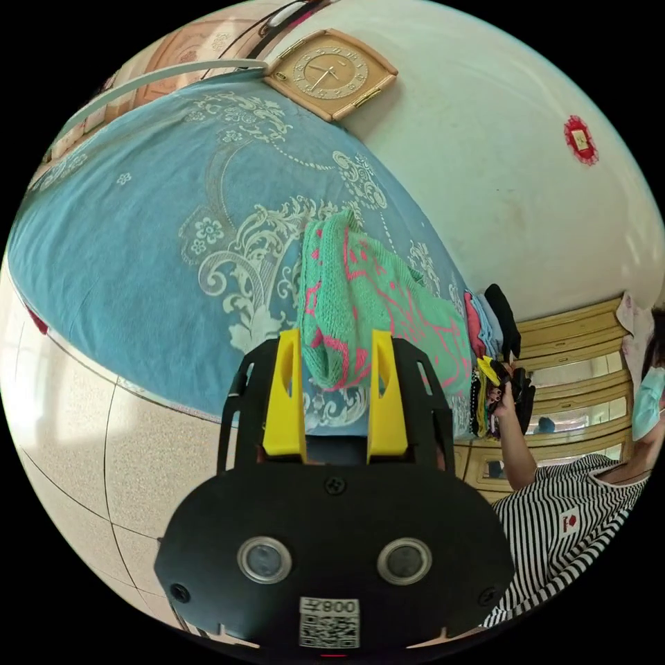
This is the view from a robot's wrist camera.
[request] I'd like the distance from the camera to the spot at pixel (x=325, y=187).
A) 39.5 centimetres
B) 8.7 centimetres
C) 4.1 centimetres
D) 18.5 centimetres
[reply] A)
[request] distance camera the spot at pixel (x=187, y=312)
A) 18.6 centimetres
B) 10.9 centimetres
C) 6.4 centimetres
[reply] A)
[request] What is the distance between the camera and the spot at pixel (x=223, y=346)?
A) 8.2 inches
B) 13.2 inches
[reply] A)
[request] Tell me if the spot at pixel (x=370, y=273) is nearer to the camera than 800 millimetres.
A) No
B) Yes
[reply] B)
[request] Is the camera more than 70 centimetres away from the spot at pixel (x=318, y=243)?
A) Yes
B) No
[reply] B)
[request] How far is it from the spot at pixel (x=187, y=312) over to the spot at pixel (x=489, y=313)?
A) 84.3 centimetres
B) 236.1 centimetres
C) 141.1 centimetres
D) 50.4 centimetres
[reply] C)
